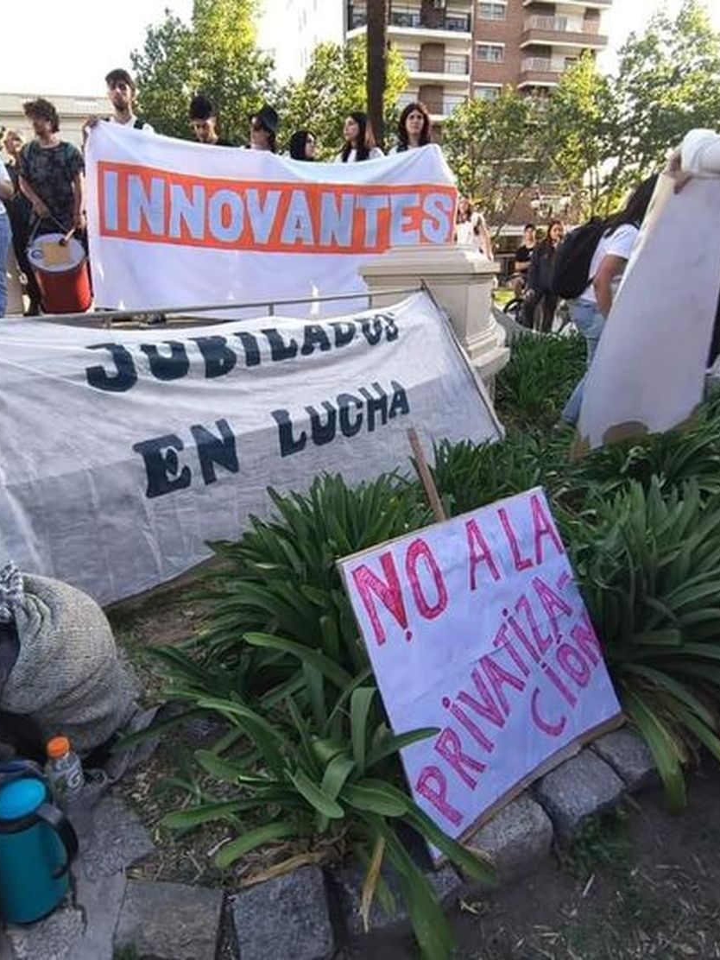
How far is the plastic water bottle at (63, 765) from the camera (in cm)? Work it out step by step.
Endpoints: (54, 736), (73, 801)
True size ≈ 17.8 cm
Size in the image = √((73 - 54)² + (801 - 736)²) = 68 px
Focal length ≈ 650 px
Distance = focal length · true size / size in the image = 650 · 17.8 / 68 = 170.1 cm
